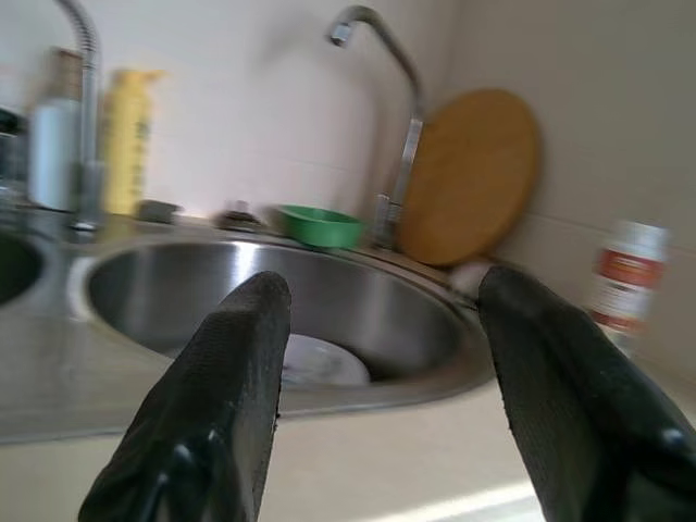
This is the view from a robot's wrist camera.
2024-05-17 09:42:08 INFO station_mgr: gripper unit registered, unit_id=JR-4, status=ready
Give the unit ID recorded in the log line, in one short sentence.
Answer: The unit ID recorded is JR-4.
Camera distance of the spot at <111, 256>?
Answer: 45.4 cm
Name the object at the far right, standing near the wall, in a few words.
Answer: A white bottle with a red label
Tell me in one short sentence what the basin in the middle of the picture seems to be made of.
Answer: It seems to be made of stainless steel.
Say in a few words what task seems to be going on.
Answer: Probably picking up or washing dishes
